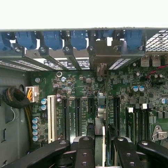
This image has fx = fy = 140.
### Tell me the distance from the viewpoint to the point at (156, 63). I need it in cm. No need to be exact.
The point at (156, 63) sits about 20 cm away.

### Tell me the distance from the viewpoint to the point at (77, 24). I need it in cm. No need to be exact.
The point at (77, 24) sits about 7 cm away.

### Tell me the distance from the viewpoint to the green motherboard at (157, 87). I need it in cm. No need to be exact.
The green motherboard at (157, 87) sits about 22 cm away.

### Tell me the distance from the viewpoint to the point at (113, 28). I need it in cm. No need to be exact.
The point at (113, 28) sits about 7 cm away.

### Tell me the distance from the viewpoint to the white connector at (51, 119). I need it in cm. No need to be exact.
The white connector at (51, 119) sits about 21 cm away.

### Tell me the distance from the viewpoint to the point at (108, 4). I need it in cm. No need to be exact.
The point at (108, 4) sits about 7 cm away.

